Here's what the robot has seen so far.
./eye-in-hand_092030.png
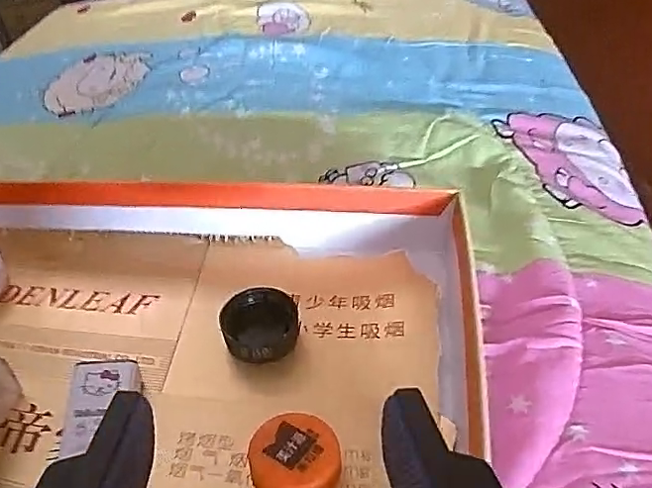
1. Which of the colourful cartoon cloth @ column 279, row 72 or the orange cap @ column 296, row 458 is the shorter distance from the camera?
That would be the orange cap.
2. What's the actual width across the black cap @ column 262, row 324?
Maybe 1.2 inches.
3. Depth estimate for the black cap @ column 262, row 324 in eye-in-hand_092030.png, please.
The black cap @ column 262, row 324 in eye-in-hand_092030.png sits about 9.0 inches away.
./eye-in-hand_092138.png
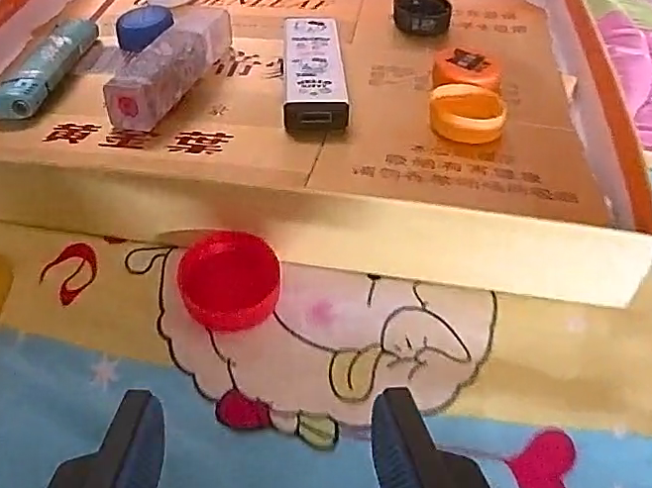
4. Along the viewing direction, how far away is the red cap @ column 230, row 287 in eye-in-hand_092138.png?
It's roughly 7.1 inches from the lens.
